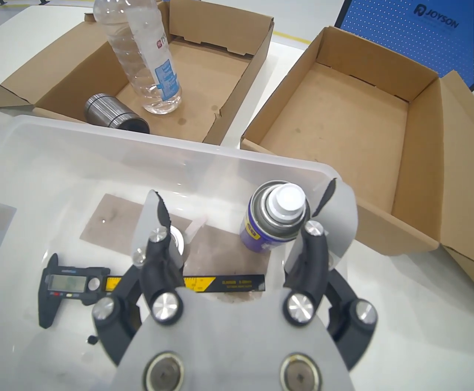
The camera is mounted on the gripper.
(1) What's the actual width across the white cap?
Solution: 2.5 centimeters.
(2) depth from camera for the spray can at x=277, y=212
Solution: 11.0 centimeters.
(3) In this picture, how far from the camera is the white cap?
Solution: 10.2 centimeters.
